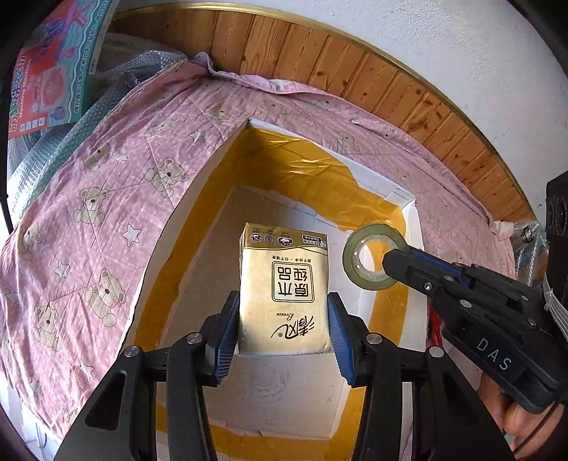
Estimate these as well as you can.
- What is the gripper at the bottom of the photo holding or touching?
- It appears to be holding a small gold-coloured package with Korean writing on it between its two black fingers.
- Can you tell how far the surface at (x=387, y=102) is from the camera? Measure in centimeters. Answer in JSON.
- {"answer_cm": 43.8}
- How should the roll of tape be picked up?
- Grip the tape roll gently by its rim so that it isn't crushed.
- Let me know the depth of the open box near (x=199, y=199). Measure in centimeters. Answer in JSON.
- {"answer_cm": 18.5}
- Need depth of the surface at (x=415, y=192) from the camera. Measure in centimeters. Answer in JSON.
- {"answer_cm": 46.7}
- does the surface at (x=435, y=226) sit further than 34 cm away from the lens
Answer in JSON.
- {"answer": true}
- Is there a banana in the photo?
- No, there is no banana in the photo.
